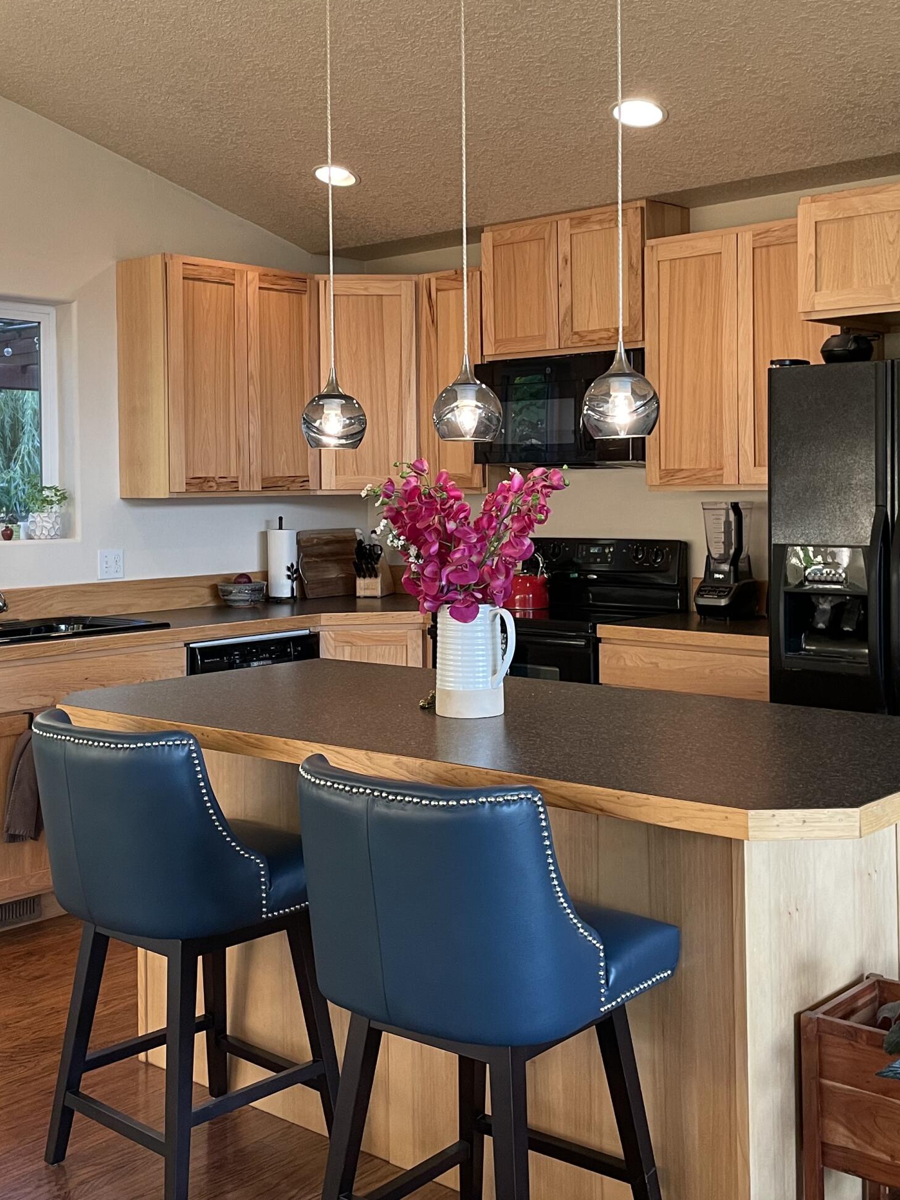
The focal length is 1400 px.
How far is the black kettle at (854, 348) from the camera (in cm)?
418.0
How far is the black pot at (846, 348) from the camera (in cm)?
418.0
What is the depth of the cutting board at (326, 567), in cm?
616.6
